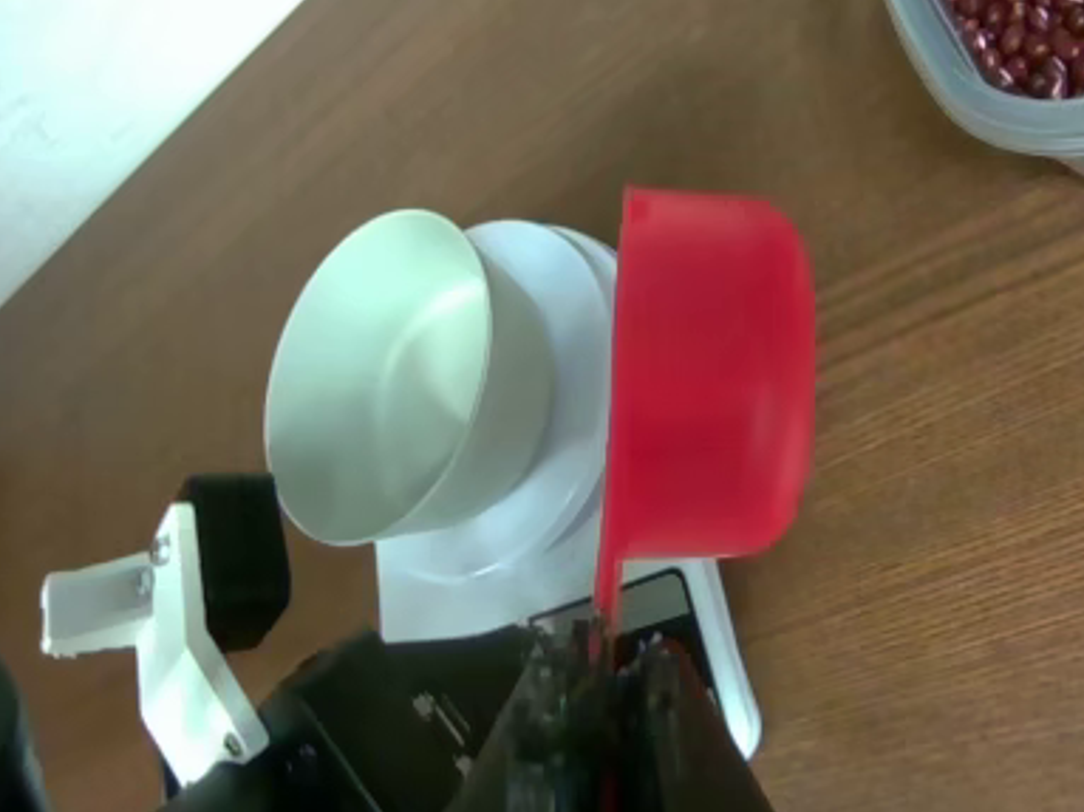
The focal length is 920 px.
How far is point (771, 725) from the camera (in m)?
0.290
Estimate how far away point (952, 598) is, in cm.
26.8
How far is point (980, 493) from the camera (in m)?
0.270
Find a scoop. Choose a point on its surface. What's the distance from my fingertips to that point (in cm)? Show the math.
Where the fingertips would meet: pixel (624, 684), depth ≈ 9.5 cm
Scoop: pixel (711, 357), depth ≈ 9.8 cm
Forward = object depth - fingertip depth = 9.8 - 9.5 = 0.3 cm
Right of the fingertips ≈ 0.9 cm
Down from the fingertips ≈ -3.4 cm
Distance = √(forward² + right² + down²) = √(0.3² + 0.9² + (-3.4)²) = 3.5 cm
